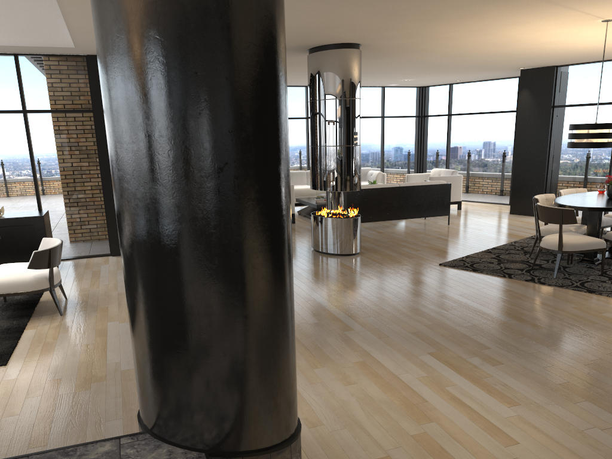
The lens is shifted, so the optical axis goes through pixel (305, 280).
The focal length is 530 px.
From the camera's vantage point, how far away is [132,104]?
212 cm

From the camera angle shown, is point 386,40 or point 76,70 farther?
point 76,70

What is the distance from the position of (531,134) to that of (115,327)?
8599mm

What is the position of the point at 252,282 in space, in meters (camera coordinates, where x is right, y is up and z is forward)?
(-0.23, -0.01, 2.23)

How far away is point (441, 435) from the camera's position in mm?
2930

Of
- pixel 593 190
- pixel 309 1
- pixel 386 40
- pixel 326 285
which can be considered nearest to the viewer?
pixel 309 1

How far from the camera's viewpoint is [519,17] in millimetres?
5387

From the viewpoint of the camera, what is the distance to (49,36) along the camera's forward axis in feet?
20.7

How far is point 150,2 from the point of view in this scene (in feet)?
6.46

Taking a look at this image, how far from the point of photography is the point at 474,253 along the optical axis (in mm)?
7235

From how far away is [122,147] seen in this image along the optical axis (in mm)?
2229

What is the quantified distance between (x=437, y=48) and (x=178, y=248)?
249 inches

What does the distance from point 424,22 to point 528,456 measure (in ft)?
14.9

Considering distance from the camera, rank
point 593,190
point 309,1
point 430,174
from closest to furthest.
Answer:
point 309,1 → point 593,190 → point 430,174

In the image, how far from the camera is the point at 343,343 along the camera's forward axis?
426cm

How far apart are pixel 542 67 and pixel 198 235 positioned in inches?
378

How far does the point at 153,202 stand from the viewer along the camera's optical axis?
2.20 meters

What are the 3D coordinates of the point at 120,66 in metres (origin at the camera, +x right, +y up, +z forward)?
(-0.74, 0.86, 2.11)

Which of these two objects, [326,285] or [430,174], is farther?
[430,174]

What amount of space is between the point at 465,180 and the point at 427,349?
31.3 feet

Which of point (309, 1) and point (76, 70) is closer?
point (309, 1)

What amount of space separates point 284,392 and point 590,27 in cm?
598

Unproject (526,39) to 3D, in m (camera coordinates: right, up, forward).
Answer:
(2.78, 3.04, 6.67)
